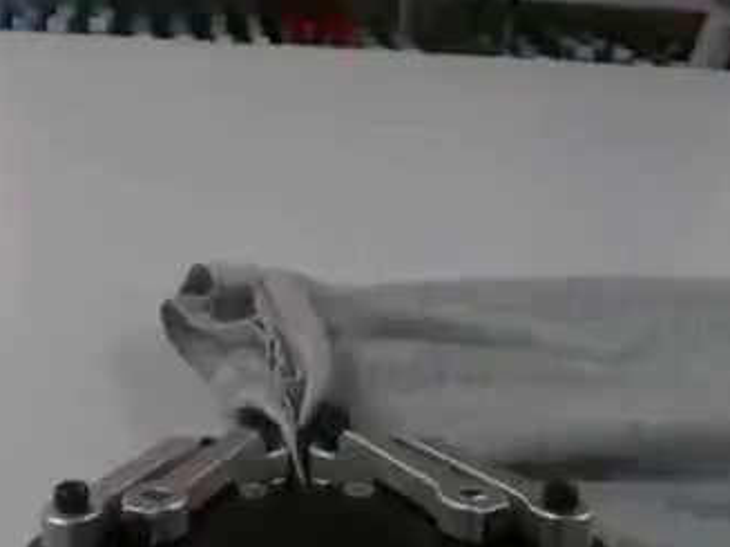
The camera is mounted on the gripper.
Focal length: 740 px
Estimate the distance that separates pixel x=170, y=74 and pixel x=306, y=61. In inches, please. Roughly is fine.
4
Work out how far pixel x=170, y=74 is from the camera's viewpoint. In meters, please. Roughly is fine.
0.48
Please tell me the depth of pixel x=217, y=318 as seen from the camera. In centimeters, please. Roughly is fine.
25
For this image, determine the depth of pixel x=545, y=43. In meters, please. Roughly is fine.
1.57
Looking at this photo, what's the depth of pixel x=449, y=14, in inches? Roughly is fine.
55
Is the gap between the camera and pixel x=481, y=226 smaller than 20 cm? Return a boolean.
false
